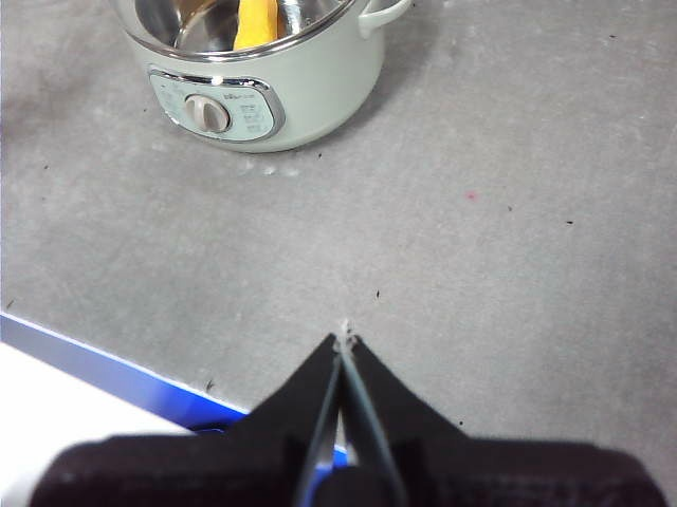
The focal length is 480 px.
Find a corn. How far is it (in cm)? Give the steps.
Location: (258, 24)
Edges: (238, 25), (277, 25)
Apparent span = 277 - 238 = 39 px
Physical span: about 3.9 cm
Distance = focal length * physical span / apparent span = 480 * 3.9 / 39 = 48.0 cm
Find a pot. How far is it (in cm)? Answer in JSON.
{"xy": [264, 89], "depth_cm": 39.6}
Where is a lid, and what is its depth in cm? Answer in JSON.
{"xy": [213, 26], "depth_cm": 50.5}
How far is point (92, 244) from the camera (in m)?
0.470
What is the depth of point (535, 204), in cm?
44.2
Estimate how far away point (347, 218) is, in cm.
45.7
